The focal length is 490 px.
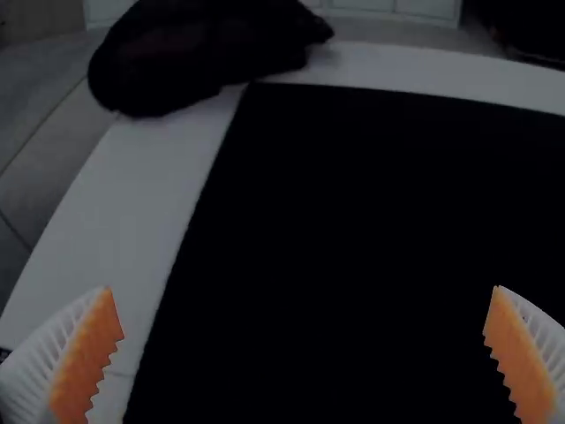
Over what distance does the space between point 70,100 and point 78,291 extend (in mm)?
2351

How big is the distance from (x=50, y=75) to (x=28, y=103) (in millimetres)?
409

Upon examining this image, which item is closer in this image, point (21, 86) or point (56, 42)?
point (21, 86)

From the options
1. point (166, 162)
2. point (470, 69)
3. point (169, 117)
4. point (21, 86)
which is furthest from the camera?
point (21, 86)

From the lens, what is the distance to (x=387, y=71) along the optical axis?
2.872ft

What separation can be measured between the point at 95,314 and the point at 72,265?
1.494 feet

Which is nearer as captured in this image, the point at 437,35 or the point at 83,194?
the point at 83,194

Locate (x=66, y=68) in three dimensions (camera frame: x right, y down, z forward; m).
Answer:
(-1.658, -1.045, 2.796)

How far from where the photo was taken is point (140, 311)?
46.2cm

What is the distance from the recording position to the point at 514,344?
0.346 feet

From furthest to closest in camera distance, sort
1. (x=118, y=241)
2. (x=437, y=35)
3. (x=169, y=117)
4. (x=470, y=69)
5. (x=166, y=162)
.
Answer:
(x=437, y=35), (x=470, y=69), (x=169, y=117), (x=166, y=162), (x=118, y=241)

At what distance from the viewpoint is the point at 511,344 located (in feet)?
0.353

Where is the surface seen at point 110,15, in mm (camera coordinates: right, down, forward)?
(-1619, -1683, 3345)

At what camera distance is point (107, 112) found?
2256 mm

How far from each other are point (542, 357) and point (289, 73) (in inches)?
32.19

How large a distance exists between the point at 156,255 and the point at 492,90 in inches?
26.67

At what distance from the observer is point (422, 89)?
2.693 feet

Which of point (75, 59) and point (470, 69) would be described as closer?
point (470, 69)

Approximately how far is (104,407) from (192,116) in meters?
0.497

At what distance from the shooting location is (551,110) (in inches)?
31.53

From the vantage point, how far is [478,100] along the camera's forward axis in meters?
0.807

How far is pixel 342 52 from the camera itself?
94.0cm

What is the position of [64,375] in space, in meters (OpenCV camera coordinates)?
(-0.053, 0.034, 0.089)
